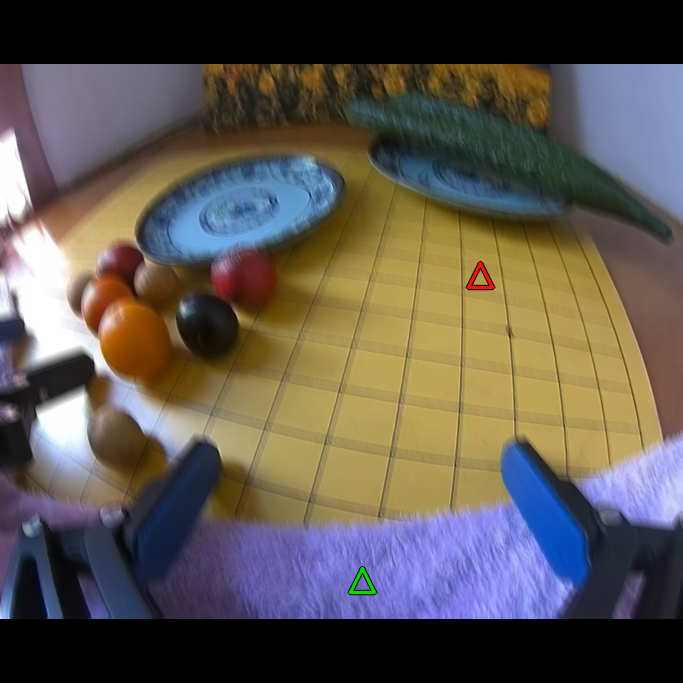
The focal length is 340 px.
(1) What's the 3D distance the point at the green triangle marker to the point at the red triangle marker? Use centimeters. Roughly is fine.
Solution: 16
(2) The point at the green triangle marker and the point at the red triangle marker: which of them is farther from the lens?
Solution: point at the red triangle marker
